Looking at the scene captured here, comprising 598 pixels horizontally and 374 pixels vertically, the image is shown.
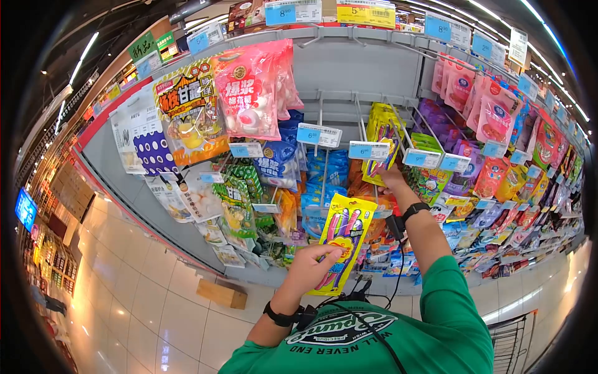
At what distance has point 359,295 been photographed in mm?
596

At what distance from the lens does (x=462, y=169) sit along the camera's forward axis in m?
0.328

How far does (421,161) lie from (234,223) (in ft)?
2.046

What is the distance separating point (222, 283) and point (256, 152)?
5.127 feet

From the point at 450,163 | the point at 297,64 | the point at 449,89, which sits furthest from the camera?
the point at 297,64

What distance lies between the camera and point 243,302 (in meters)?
1.329

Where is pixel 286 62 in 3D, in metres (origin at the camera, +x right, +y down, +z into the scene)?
(-0.047, -0.319, 0.385)

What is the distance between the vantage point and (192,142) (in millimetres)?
416

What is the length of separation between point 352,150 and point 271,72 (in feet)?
0.760

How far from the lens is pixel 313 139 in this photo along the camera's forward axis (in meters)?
0.363

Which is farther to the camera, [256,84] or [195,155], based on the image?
[195,155]

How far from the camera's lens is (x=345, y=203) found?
368 millimetres

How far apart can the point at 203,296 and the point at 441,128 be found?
1.933 meters

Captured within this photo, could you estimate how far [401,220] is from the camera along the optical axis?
0.438 metres

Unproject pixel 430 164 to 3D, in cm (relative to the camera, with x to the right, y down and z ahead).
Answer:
(27.3, -6.2, 34.9)

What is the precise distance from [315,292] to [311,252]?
130 millimetres

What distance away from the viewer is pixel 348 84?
0.612 meters

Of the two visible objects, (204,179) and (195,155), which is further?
(204,179)

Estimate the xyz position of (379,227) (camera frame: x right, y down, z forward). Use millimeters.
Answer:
(286, 131, 693)

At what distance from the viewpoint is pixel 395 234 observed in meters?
0.451

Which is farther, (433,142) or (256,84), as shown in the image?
(433,142)

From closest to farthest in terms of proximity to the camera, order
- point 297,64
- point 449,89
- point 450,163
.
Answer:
point 450,163, point 449,89, point 297,64

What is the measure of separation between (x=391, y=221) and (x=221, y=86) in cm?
53.1
